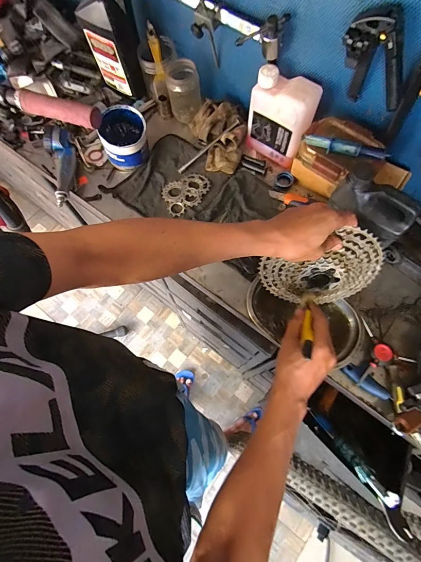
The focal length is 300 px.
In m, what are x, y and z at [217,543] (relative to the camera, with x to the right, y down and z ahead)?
(0.009, 0.301, 0.342)

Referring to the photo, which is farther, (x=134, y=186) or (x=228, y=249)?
(x=134, y=186)

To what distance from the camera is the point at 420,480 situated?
0.964 metres

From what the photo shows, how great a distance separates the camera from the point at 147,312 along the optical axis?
145.1cm

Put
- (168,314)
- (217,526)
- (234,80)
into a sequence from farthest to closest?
(168,314), (234,80), (217,526)

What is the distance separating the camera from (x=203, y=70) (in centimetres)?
72.4

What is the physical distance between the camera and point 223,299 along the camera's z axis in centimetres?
59.8

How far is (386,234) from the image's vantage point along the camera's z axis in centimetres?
49.6

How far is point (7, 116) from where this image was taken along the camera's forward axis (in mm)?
492

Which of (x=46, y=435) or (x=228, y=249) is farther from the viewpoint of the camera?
(x=228, y=249)

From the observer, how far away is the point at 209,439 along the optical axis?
0.623m

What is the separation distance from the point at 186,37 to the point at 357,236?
0.604 metres

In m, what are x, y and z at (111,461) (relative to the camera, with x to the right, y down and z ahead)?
(-0.091, 0.165, 0.273)

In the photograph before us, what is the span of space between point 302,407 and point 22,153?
0.823 metres

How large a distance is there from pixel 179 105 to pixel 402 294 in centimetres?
64.0

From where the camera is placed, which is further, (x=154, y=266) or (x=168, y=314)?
(x=168, y=314)

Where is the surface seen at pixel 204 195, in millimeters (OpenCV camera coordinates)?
(-13, -194, 673)

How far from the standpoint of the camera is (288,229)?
387 millimetres

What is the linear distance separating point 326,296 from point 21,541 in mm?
514

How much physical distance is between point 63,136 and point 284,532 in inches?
59.93

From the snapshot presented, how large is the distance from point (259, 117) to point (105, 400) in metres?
0.595

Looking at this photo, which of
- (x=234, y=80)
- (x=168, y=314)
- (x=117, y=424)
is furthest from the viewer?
(x=168, y=314)

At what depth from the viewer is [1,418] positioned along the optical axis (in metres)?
0.194
